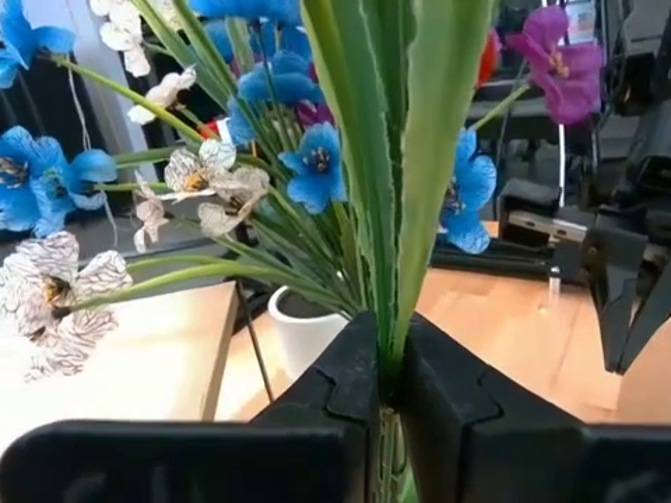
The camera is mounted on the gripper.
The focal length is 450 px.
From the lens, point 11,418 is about 21 cm away.
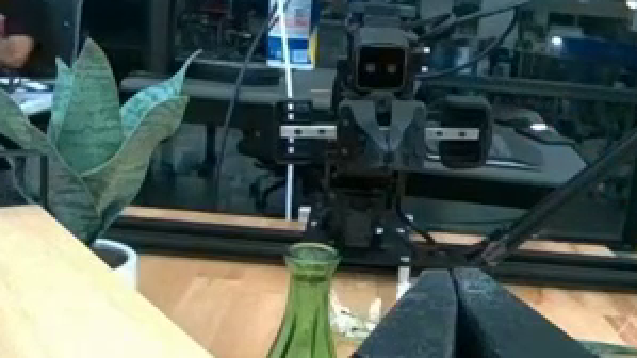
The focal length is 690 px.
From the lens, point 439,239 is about 89 cm away.
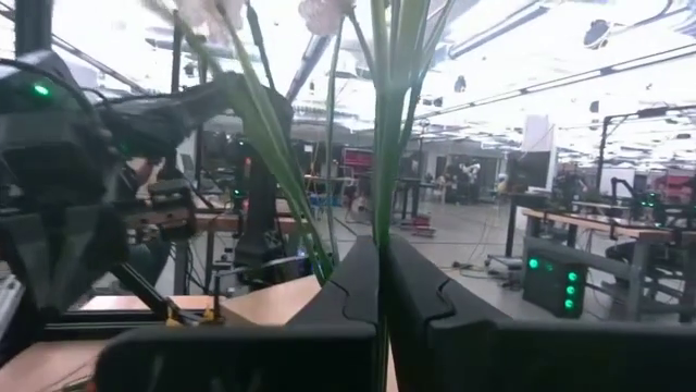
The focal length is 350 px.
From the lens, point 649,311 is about 269 cm away.
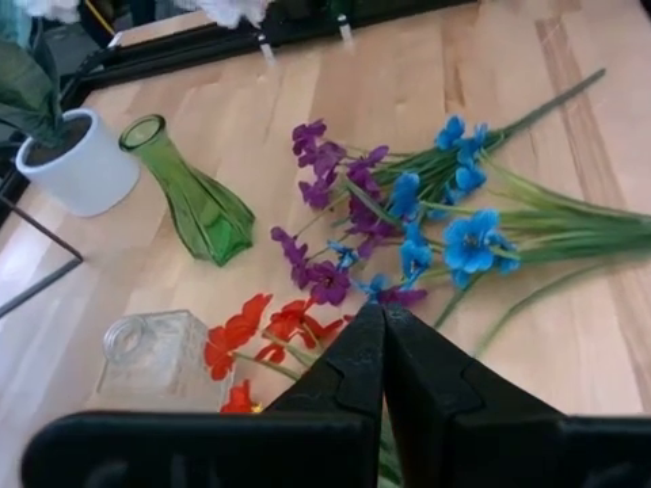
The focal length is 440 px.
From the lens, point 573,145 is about 35 cm away.
